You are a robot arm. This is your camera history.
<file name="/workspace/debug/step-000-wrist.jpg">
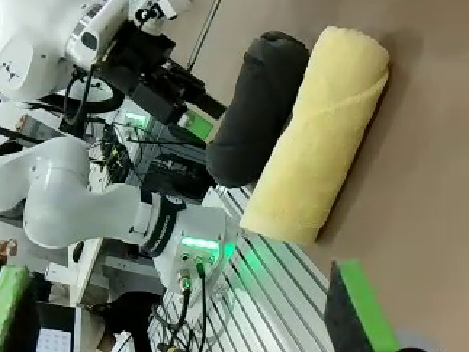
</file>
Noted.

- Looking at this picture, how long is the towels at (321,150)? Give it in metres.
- About 0.214 m
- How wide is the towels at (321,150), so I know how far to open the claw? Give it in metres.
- About 0.074 m
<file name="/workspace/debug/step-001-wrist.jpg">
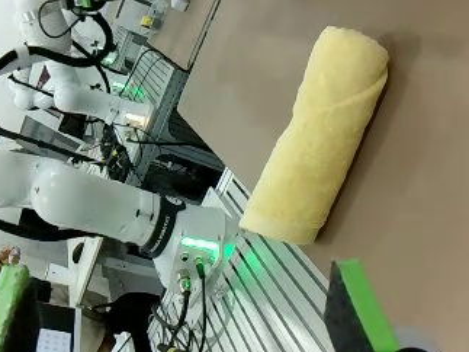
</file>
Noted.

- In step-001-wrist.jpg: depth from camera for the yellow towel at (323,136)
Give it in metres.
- About 0.482 m
